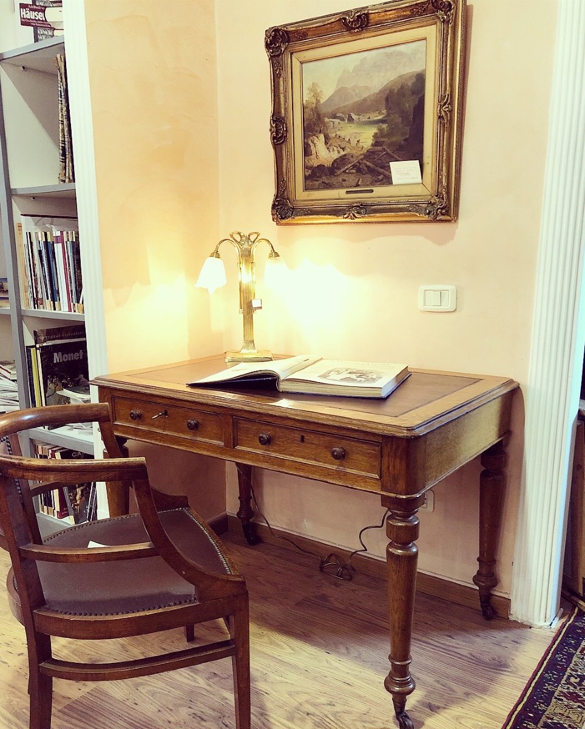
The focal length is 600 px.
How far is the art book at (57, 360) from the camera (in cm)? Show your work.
Endpoints: (60, 326), (60, 403)
Real size ≈ 30.6 cm
Size in pixels = 403 − 326 = 77 px
Distance from the camera = focal length × real size / size in pixels = 600 × 30.6 / 77 = 238.4 cm
